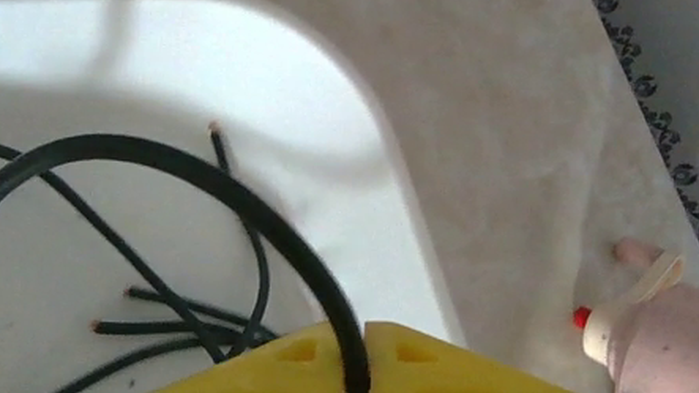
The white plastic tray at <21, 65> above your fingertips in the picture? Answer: Yes.
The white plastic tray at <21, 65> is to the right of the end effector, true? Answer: No.
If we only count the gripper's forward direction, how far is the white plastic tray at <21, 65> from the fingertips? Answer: That'd be 3.7 inches.
